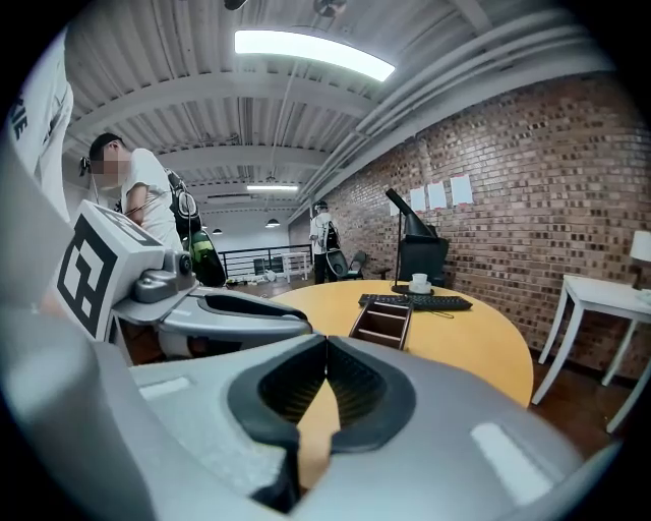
How far does point (250, 195) lie from the point of view of this shot? (Unit: inches) Answer in a sentence. -> That's 165.9 inches.
How far away from the viewer does point (335, 332) sit? (Unit: inches) Tell me briefly. -> Depth: 17.1 inches.
Can you tell how far point (453, 320) is from the camera? (Unit: inches) Tell me briefly. -> Roughly 15.8 inches from the viewpoint.
Distance between point (377, 197) and point (419, 311) please
(Unit: inches) Tell me briefly. -> approx 87.5 inches
Need depth of point (377, 197) from the camera. (Unit: inches) Tell me briefly. -> Roughly 91.1 inches from the viewpoint.
What distance is point (419, 311) from the camera at? (Unit: inches) Answer in a sentence. -> It's roughly 19.7 inches from the lens.
